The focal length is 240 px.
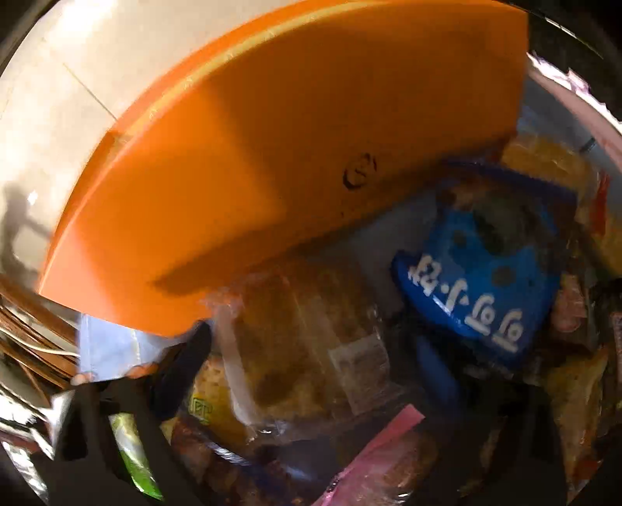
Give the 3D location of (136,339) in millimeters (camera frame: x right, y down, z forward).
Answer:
(-165, 80, 176)

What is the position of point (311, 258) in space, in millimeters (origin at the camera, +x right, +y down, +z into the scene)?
(2, 1, 127)

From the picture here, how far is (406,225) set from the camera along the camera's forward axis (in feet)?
0.41

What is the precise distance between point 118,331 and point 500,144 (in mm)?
379

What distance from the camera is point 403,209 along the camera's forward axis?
125mm

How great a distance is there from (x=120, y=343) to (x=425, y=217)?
0.29m

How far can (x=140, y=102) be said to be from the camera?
174 mm

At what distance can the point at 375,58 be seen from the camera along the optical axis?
0.05 m

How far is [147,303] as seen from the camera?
103 mm

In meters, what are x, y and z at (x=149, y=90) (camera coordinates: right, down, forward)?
(-0.175, -0.183, 0.172)

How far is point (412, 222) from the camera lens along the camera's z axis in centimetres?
12.5

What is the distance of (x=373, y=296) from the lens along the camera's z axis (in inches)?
4.86

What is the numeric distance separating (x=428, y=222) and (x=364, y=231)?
0.04 metres

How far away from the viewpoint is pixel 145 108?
184mm

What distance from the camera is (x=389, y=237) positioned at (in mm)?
129
